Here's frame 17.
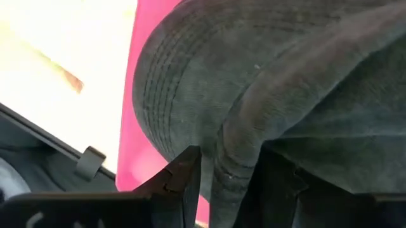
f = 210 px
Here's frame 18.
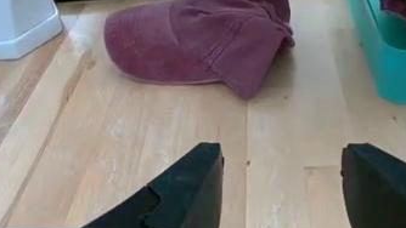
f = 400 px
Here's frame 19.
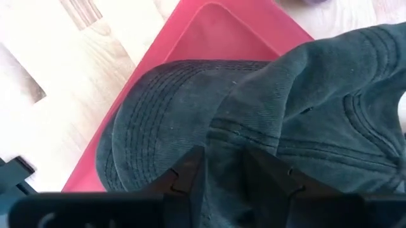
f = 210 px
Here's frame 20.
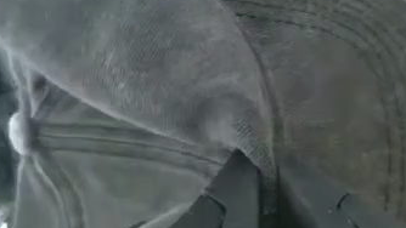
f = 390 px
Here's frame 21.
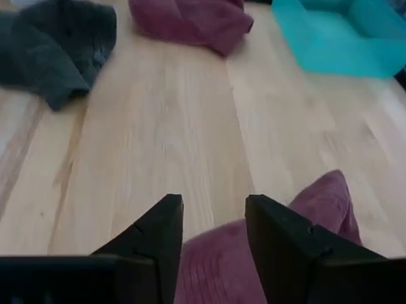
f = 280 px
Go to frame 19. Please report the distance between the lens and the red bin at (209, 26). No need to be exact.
About 21 centimeters from the camera.

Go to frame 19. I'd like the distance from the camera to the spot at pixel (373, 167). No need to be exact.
Maybe 11 centimeters.

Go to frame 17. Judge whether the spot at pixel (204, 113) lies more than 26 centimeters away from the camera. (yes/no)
no

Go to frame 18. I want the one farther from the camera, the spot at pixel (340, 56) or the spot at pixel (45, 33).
The spot at pixel (45, 33) is more distant.

